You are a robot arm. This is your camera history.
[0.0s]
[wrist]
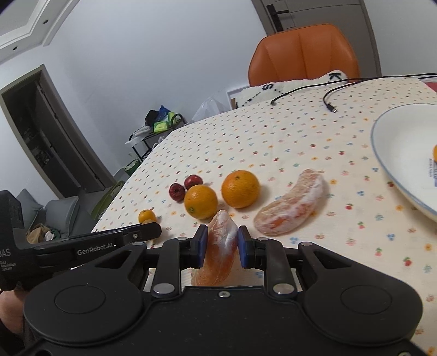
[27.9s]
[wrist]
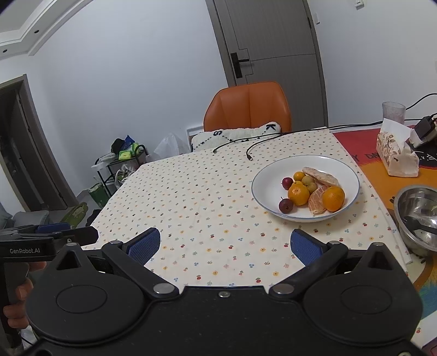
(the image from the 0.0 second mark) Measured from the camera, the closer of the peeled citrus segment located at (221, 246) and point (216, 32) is the peeled citrus segment located at (221, 246).
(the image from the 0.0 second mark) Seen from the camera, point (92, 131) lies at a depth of 2259 millimetres.
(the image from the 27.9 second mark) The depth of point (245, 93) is 1006 millimetres.
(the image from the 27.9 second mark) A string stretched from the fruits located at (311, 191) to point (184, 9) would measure 1892 millimetres.
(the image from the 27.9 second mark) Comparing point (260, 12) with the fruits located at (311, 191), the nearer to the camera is the fruits located at (311, 191).
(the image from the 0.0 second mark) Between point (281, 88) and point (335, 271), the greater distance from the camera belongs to point (281, 88).
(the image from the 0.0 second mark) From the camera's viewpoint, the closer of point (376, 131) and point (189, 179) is point (376, 131).
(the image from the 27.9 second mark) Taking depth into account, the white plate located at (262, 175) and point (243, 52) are 1547 millimetres apart.
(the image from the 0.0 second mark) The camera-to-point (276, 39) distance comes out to 703 millimetres.
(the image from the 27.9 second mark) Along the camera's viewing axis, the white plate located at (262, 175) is 418 millimetres out.
